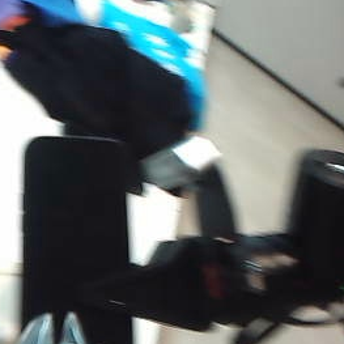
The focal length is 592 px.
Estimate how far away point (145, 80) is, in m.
0.974
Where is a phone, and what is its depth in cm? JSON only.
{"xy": [72, 220], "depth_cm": 41.0}
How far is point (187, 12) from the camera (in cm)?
174.0
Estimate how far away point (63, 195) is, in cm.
41.2
